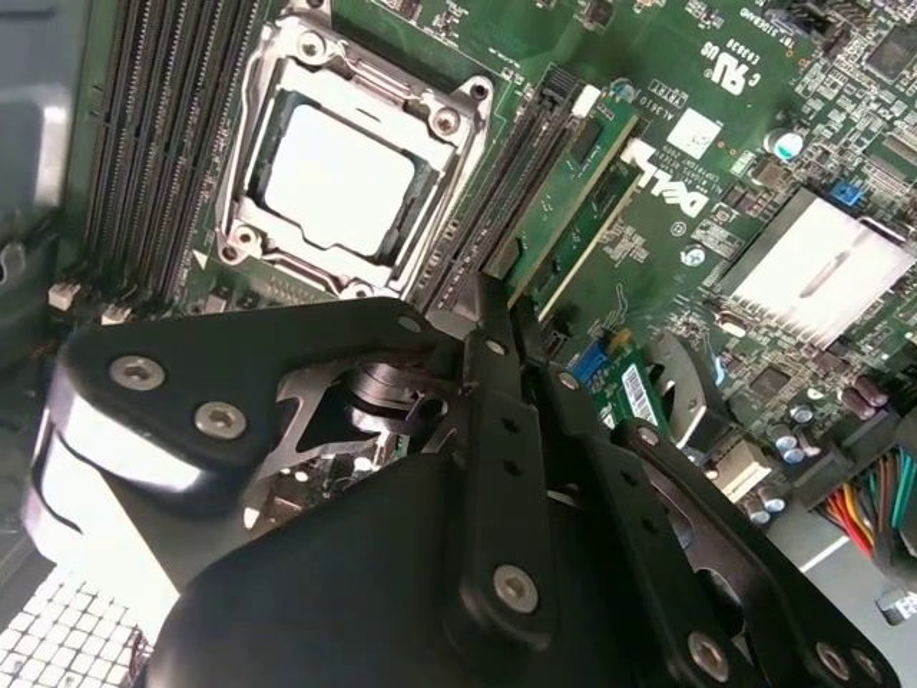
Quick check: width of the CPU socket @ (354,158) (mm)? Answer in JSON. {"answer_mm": 77}
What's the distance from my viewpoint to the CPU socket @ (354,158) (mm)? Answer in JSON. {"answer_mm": 186}
